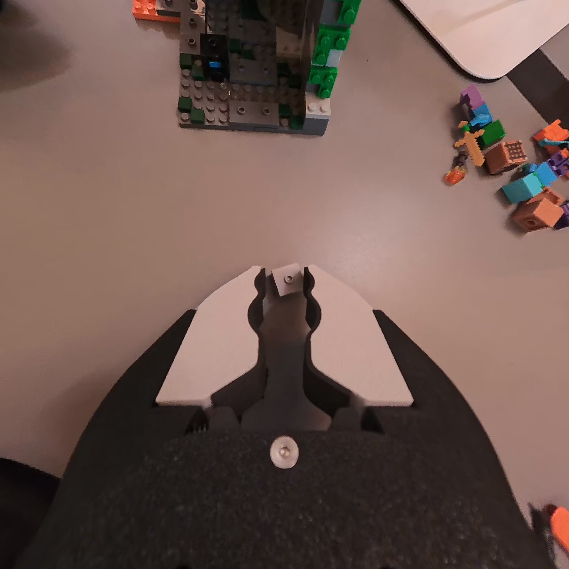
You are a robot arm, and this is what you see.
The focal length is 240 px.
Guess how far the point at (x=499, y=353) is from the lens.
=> 159 mm
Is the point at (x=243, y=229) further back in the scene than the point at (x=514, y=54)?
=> no
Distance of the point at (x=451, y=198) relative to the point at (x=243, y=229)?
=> 150 mm
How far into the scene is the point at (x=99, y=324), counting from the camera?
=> 135 mm
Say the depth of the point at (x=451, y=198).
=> 172 mm
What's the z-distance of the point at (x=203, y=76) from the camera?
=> 157 mm
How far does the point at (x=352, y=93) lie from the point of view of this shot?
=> 175 mm
